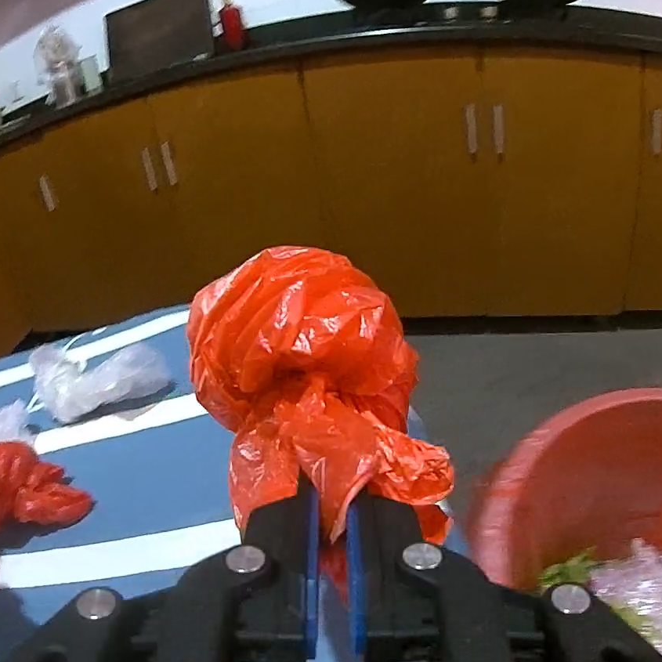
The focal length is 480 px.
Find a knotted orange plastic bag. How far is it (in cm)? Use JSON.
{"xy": [302, 374], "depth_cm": 12.3}
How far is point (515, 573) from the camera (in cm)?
22.0
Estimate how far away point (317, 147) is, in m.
1.004
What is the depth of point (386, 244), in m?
1.115
